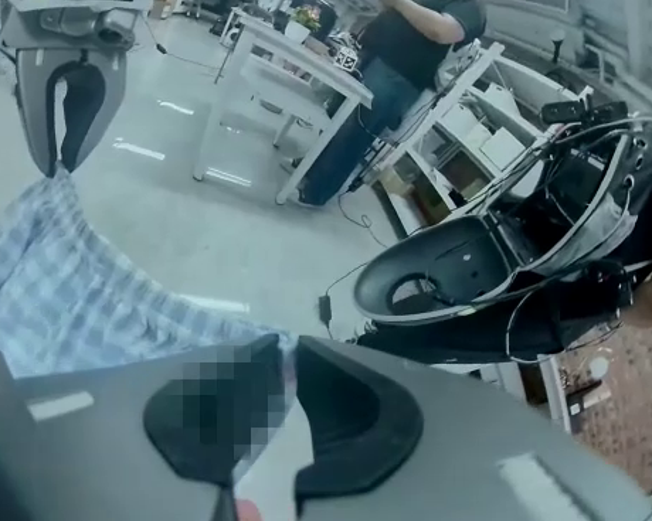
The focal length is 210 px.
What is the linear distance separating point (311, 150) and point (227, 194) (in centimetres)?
50.1

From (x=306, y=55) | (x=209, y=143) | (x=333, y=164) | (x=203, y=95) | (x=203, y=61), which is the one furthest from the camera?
(x=203, y=61)

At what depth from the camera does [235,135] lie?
1.30m

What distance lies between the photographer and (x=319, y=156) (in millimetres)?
1099

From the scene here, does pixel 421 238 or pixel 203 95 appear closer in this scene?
pixel 421 238

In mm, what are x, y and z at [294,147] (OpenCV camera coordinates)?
(-261, -981, 1676)

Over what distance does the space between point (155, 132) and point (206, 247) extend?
2.836 ft

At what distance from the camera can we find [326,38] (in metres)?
0.59

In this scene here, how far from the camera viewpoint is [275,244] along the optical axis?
3.503ft

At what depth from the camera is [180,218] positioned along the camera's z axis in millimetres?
793

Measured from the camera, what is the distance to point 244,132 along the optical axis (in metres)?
1.39

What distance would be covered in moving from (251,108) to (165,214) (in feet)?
5.18

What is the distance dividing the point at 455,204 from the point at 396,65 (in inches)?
47.35

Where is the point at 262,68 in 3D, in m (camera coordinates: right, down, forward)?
(-0.269, -0.892, 0.724)

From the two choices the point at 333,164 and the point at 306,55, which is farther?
the point at 333,164

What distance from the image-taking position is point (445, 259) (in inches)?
24.56

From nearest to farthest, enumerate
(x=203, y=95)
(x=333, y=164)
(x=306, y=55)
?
(x=306, y=55), (x=333, y=164), (x=203, y=95)

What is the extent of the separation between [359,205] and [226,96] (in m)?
1.38

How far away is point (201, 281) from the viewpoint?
0.75 meters

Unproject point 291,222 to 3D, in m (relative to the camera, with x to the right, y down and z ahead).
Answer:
(-0.200, -0.218, 1.212)

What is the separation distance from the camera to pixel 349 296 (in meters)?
1.22

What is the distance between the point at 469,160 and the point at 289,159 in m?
1.86

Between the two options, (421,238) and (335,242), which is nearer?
(421,238)
